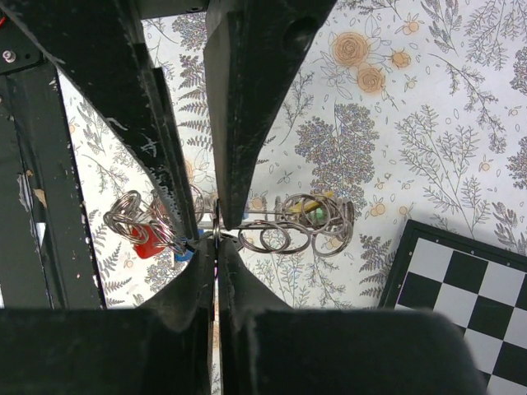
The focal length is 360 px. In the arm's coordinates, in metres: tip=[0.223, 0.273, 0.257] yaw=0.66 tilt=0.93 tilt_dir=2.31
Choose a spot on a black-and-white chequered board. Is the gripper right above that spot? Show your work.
Black-and-white chequered board: at (496, 290)
Where the gripper would land: (242, 228)
Offset right in the picture ≈ 0.254 m
Offset up in the picture ≈ -0.061 m
Picture right, in the arm's axes = (cos(yaw), sin(yaw)) = (cos(0.66), sin(0.66)) = (0.790, 0.613)
Picture up, in the arm's axes = (-sin(yaw), cos(yaw)) = (-0.613, 0.790)
Move = offset right × picture right + offset up × picture up = 0.254 × (0.790, 0.613) + (-0.061) × (-0.613, 0.790) = (0.238, 0.108) m
New position = tip + move = (0.223, 0.273) + (0.238, 0.108) = (0.461, 0.381) m
Distance to move = √(0.238² + 0.108²) = 0.261 m
Lined up (within 0.02 m)? 0.261 ≥ 0.02, so no
